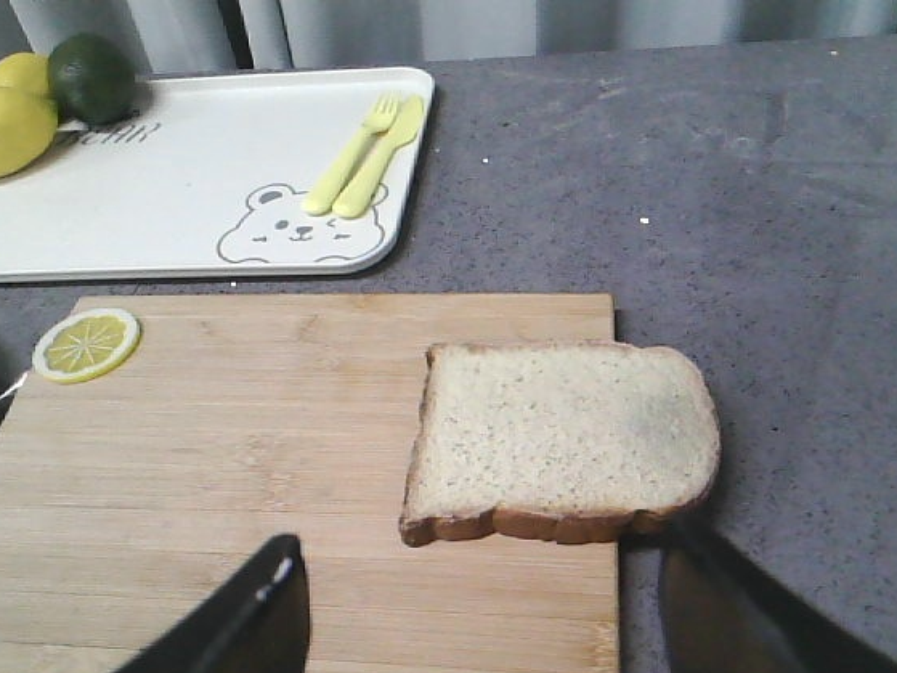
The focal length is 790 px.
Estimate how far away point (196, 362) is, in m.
0.44
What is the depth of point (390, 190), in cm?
56.3
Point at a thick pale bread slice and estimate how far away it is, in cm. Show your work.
Location: (567, 442)
Opposite edges: (415, 445), (719, 440)
Size in the image = sqrt((719 - 415)**2 + (445 - 440)**2) = 304 px
Real size ~ 13.7 cm
Depth = focal length * real size / size in the image = 790 * 13.7 / 304 = 35.6 cm
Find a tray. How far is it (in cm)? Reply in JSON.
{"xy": [188, 188], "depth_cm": 59.3}
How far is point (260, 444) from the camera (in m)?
0.40
